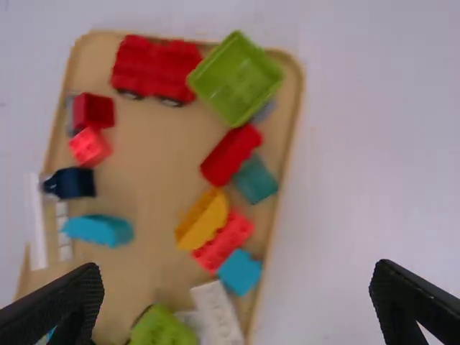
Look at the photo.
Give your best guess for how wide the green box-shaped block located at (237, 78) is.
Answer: In reality, the green box-shaped block located at (237, 78) is 2.6 inches wide.
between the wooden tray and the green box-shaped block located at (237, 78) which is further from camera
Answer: Of the wooden tray and the green box-shaped block located at (237, 78), the one with the larger depth is the wooden tray.
